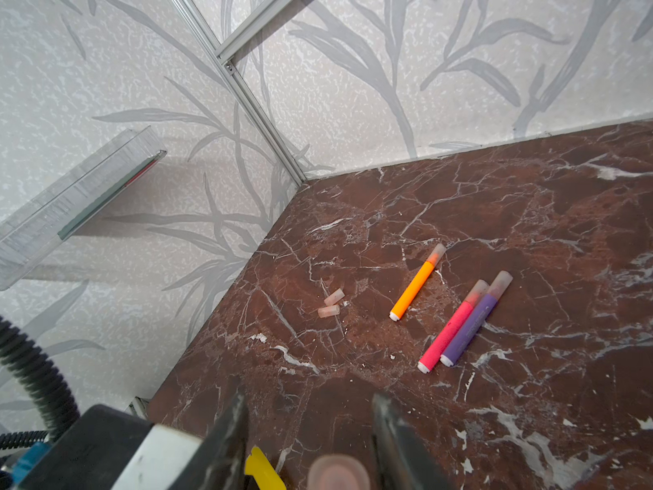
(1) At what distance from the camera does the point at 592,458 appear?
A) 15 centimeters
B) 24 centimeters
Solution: B) 24 centimeters
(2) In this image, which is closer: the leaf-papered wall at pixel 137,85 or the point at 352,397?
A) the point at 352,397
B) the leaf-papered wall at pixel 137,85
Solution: A) the point at 352,397
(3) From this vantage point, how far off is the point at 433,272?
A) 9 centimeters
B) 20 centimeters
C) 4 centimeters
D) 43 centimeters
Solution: D) 43 centimeters
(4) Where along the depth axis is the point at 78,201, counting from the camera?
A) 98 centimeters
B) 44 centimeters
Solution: B) 44 centimeters
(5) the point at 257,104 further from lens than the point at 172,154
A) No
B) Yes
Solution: B) Yes
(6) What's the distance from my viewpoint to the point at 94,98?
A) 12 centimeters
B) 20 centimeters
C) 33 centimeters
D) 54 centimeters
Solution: D) 54 centimeters
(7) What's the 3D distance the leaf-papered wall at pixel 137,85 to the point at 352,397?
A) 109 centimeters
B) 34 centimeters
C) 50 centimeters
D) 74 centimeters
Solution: D) 74 centimeters
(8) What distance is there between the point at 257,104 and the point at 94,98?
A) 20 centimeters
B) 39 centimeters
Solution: B) 39 centimeters
